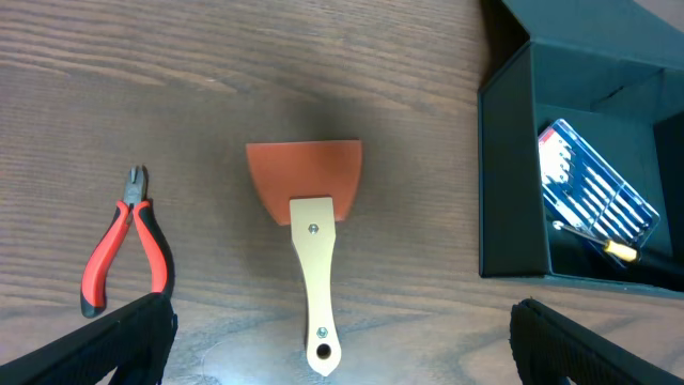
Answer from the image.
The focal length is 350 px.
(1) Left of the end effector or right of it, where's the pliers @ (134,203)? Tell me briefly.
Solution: Confirmed: left.
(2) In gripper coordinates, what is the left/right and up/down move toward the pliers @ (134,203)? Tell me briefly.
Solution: You'd move 0.156 m to the left and 0.048 m down.
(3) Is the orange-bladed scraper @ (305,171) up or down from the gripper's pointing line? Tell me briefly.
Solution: Move down.
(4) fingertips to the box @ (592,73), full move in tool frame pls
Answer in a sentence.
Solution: Move 0.212 m to the right, 0.035 m up and 0.239 m forward.
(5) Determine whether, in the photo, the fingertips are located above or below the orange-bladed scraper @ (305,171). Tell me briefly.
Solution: The fingertips appear below the orange-bladed scraper @ (305,171) in the photo.
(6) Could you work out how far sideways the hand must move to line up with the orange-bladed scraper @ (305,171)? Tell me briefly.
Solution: 0.032 m to the left, roughly.
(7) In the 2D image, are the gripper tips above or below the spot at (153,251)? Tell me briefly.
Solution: In the 2D image, the gripper tips are below the spot at (153,251).
